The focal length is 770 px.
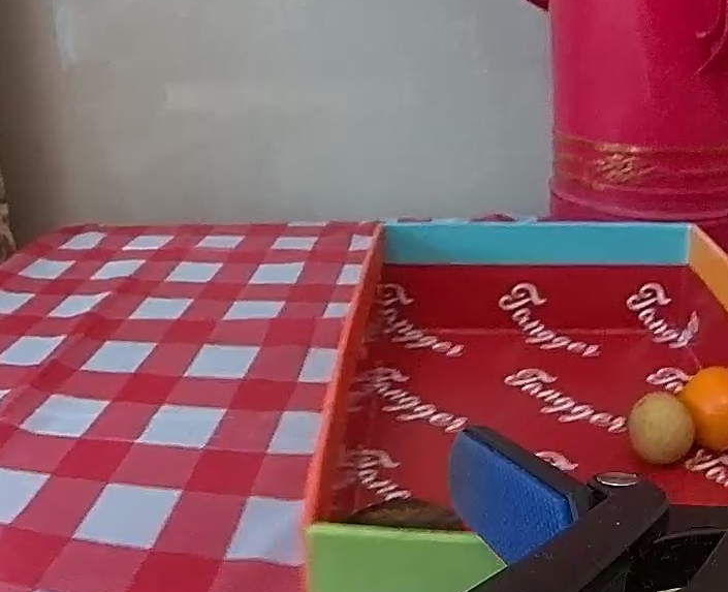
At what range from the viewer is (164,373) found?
36.2 centimetres

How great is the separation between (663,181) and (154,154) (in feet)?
1.34

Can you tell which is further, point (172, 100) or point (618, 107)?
point (172, 100)

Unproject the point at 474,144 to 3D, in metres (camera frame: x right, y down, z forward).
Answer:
(0.090, -0.118, 0.598)

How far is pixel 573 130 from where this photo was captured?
1.575 feet

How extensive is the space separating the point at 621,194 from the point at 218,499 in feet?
1.04

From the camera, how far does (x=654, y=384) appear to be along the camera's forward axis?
33.3 cm

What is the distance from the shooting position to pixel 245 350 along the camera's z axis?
1.260 ft

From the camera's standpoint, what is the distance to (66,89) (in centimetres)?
61.2

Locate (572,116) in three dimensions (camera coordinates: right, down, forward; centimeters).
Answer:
(13.8, -11.2, 47.7)

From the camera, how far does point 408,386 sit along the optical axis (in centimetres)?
34.2

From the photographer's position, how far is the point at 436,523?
0.695 feet

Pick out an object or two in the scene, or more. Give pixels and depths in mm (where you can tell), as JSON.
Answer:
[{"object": "red-and-white checked tablecloth", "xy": [96, 359], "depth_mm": 375}, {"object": "dark fruit", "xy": [406, 513]}, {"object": "pale round fruit", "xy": [661, 428], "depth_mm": 270}]

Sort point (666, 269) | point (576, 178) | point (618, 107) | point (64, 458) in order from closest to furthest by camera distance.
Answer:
1. point (64, 458)
2. point (666, 269)
3. point (618, 107)
4. point (576, 178)

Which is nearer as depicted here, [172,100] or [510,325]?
[510,325]

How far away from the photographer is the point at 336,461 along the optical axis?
8.84 inches

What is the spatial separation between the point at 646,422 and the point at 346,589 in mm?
152

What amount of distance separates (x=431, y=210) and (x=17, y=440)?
15.73 inches
